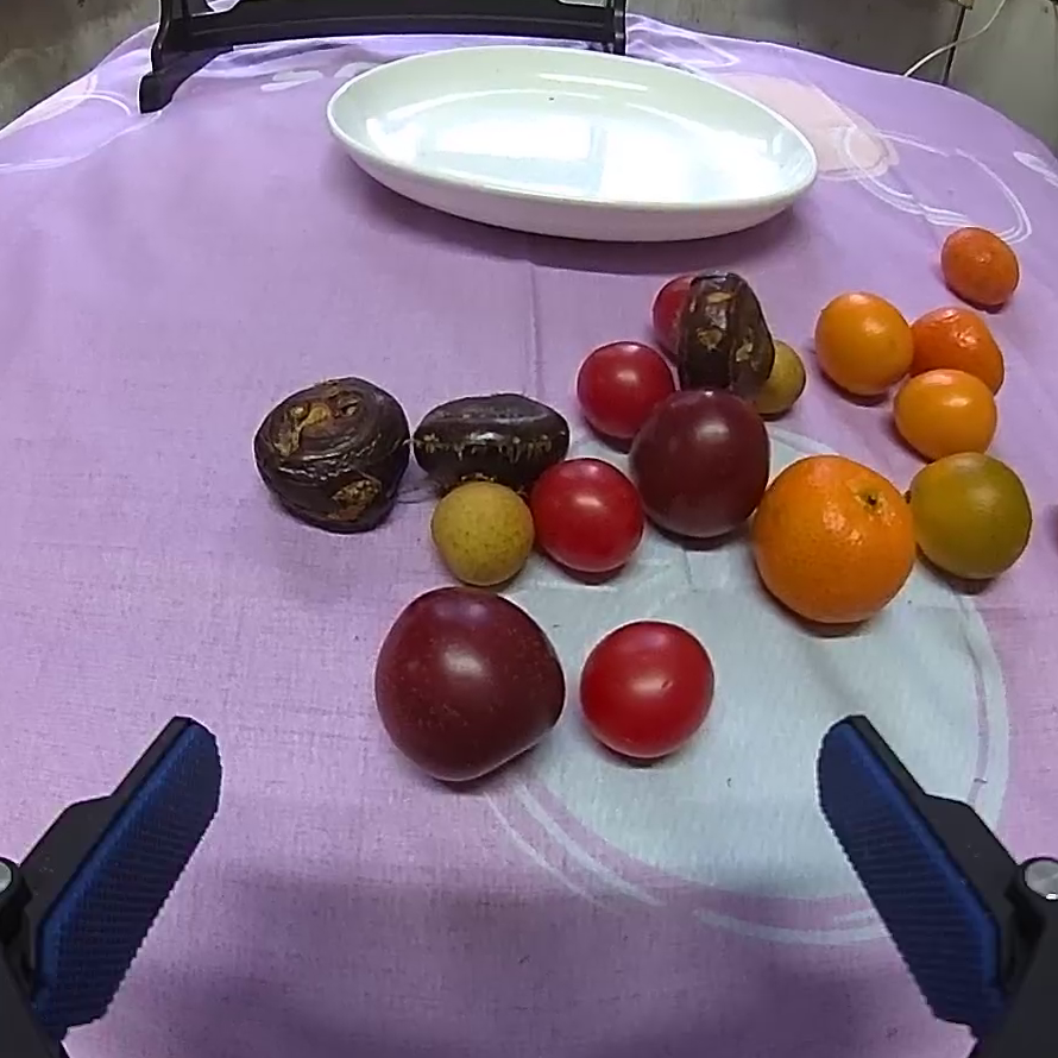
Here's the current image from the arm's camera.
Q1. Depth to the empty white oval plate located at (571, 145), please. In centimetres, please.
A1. About 36.5cm from the camera.

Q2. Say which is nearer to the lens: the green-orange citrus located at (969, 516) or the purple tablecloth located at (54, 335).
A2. Closer: the green-orange citrus

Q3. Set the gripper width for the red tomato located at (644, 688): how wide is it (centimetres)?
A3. 3.1cm

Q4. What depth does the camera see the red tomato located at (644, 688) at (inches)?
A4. Around 5.9in.

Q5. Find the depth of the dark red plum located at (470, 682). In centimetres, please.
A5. Roughly 13.6cm from the viewpoint.

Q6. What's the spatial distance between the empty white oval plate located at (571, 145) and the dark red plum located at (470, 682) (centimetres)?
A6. They're about 33.3cm apart.

